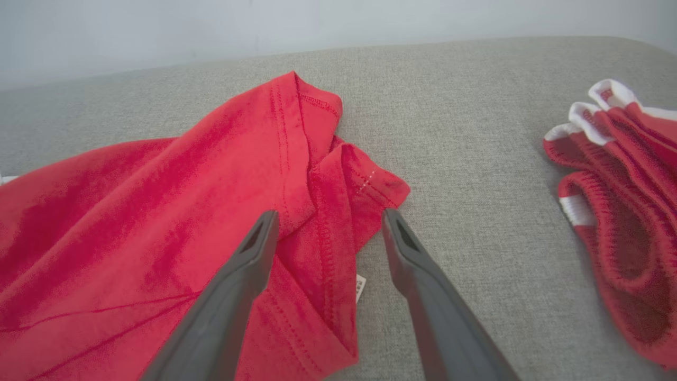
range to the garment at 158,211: 14.4 centimetres
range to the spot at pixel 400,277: 8.6 centimetres
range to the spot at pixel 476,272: 13.3 centimetres
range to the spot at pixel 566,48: 23.2 centimetres
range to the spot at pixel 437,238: 14.3 centimetres
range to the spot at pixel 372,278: 13.5 centimetres
